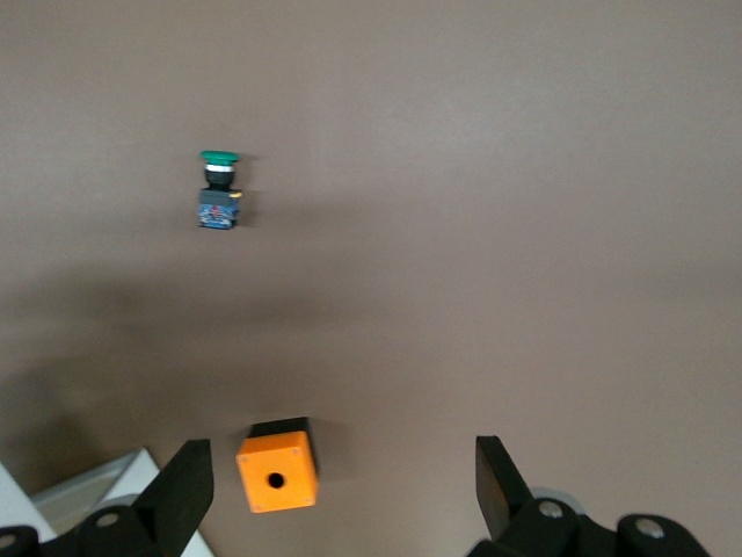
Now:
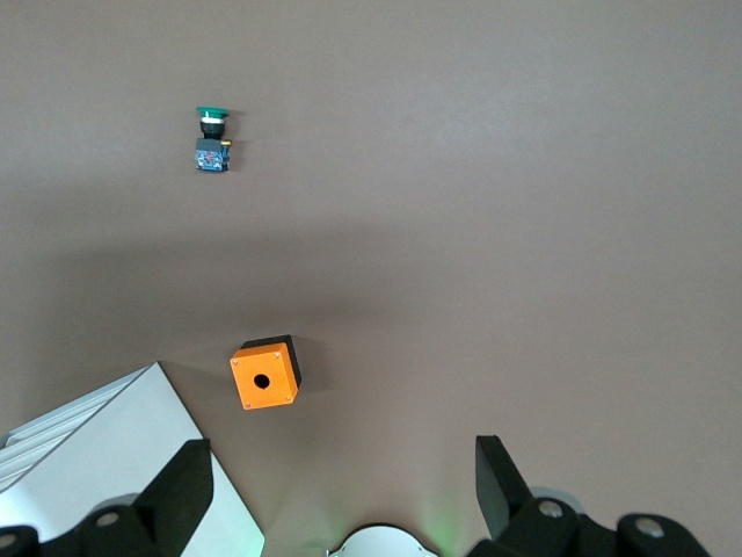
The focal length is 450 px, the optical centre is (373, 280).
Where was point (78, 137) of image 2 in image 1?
[49, 182]
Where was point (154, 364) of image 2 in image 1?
[142, 452]
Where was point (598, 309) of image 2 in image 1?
[667, 388]
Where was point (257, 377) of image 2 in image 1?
[271, 476]
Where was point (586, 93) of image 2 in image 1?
[668, 145]
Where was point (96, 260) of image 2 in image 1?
[71, 329]
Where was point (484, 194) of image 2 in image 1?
[543, 259]
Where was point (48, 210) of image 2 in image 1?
[9, 269]
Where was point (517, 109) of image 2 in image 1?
[587, 162]
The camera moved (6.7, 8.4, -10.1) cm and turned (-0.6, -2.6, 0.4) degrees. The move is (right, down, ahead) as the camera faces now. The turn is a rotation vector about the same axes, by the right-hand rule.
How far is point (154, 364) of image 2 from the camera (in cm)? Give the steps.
Same point in image 1: (142, 452)
Lens distortion: small
Without the rotation = (142, 452) rotated by (0.6, 2.6, -0.4) degrees = (169, 444)
Shift in y = 444 - 364 = 80 px
Pixels from centre = 444 - 280 = 164 px
Depth = (focal length · move down - pixels from centre · move ahead) / shift = (450 · 8.4 - 164 · (-10.1)) / 80 = (3780 - (-1656.4)) / 80 = 5436.4 / 80 = 68.0 cm
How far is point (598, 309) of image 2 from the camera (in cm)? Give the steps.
Same point in image 1: (667, 388)
Lens distortion: small
Without the rotation = (667, 388) rotated by (0.6, 2.6, -0.4) degrees = (697, 384)
Shift in x = 697 - 598 = 99 px
Pixels from centre = 697 - 373 = 324 px
Depth = (focal length · move right - pixels from centre · move ahead) / shift = (450 · 6.7 - 324 · (-10.1)) / 99 = (3015 - (-3272.4)) / 99 = 6287.4 / 99 = 63.5 cm
